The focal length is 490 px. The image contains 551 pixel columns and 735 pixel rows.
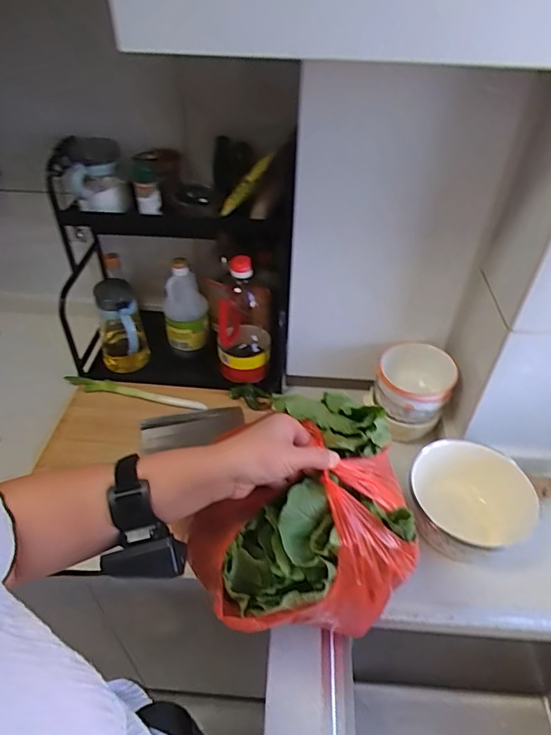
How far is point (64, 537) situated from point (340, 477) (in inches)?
10.16

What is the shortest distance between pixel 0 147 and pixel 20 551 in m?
1.159

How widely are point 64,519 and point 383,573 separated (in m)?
0.307

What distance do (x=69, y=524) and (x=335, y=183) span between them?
59.1 centimetres

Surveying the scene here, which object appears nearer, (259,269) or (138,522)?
(138,522)

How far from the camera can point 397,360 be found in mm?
856

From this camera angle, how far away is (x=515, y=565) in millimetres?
725

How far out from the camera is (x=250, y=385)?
0.930m

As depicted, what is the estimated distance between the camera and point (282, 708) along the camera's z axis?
0.576 metres

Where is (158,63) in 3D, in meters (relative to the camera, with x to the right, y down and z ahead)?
(-0.174, -0.450, 0.722)

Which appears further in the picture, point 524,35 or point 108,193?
point 108,193

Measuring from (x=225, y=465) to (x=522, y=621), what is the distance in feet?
1.689

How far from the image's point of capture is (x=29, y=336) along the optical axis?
1.076m

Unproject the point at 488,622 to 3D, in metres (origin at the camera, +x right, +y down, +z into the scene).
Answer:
(0.288, 0.346, 0.661)

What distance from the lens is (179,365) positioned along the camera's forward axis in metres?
0.976

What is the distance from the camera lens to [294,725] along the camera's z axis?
57.0cm

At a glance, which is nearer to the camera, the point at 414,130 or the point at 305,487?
the point at 305,487

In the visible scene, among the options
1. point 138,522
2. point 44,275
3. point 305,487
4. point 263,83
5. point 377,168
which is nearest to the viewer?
point 138,522

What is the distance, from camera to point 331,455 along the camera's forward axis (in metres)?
0.480

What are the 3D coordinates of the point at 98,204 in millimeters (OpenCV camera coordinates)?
(-282, -260, 776)

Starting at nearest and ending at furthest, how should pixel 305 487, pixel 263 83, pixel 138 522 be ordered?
pixel 138 522 < pixel 305 487 < pixel 263 83

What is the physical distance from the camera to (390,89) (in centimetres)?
59.5

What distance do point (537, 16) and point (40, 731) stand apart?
69.5 cm
